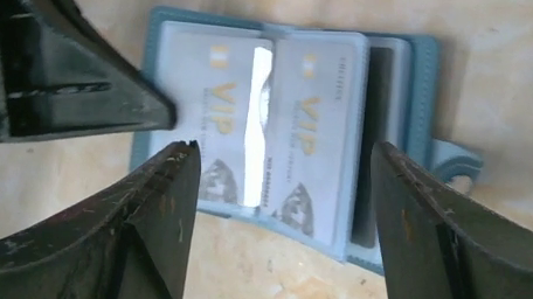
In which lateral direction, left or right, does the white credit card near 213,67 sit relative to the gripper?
To center on the white credit card near 213,67, the arm must translate left.
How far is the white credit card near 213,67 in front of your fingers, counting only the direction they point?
The remaining forward travel before the fingers are even with the white credit card near 213,67 is 0.091 m.
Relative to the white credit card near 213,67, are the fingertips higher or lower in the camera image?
The fingertips are lower in the camera image.
